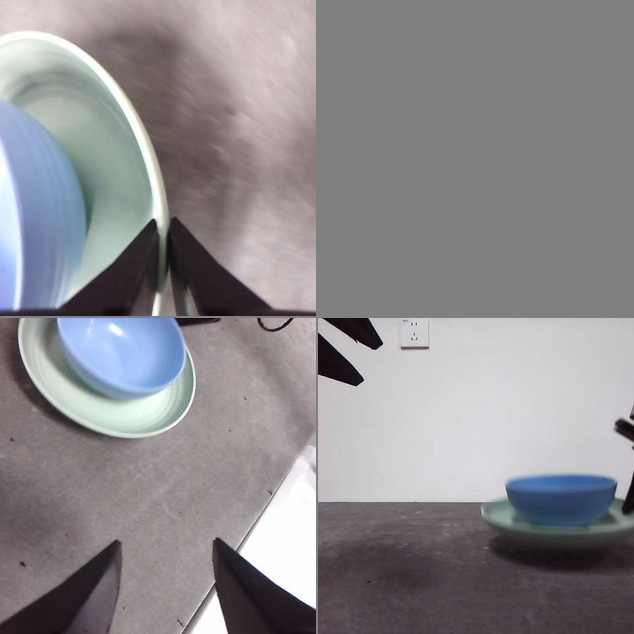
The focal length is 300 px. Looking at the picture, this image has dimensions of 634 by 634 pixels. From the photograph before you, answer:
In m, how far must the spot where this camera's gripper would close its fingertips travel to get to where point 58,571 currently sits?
0.186

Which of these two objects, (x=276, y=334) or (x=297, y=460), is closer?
(x=297, y=460)

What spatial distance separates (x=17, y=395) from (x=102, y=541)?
0.180m

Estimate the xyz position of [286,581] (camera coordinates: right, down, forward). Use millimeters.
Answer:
(160, 132, 369)

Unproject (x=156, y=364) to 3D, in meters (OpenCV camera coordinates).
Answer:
(-0.002, -0.143, 0.384)

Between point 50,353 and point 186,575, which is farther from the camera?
point 50,353

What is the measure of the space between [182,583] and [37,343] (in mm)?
306

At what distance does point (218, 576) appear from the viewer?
0.355ft

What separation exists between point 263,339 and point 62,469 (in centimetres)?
47.9

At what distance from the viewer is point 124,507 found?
323 mm

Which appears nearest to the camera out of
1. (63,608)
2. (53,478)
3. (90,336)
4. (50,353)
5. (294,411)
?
(63,608)

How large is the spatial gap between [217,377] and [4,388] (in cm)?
30.5

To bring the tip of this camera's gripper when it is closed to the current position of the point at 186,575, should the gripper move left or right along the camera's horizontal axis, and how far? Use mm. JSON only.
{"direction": "right", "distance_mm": 26}

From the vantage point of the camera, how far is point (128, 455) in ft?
1.148

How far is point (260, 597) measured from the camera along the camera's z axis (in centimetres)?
7.7

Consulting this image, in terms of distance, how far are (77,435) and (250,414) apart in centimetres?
27.8

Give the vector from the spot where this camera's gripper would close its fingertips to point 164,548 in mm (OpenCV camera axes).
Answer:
(2, 48, 200)

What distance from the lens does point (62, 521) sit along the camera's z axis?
0.291 m

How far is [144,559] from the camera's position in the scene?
309 mm

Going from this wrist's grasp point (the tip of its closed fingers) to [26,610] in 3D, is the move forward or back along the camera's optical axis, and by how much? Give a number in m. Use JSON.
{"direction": "back", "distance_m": 0.047}

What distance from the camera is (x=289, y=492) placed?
0.435 meters

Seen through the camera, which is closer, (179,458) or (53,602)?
(53,602)

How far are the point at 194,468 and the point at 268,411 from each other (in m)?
0.202

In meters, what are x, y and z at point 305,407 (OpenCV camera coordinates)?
(0.271, -0.125, 0.543)

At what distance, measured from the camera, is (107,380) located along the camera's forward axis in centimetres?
30.7

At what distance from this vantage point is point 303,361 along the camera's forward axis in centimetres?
60.7

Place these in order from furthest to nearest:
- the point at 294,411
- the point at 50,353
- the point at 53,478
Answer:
the point at 294,411 > the point at 50,353 > the point at 53,478
